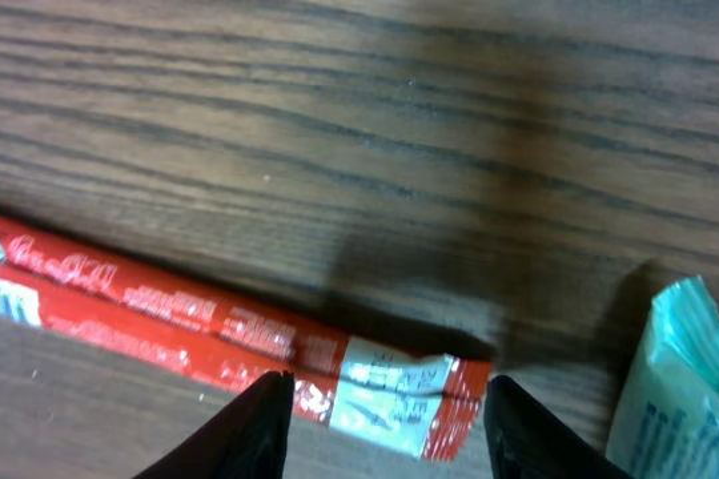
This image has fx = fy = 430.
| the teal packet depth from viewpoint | 7 cm. |
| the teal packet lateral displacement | 5 cm right. |
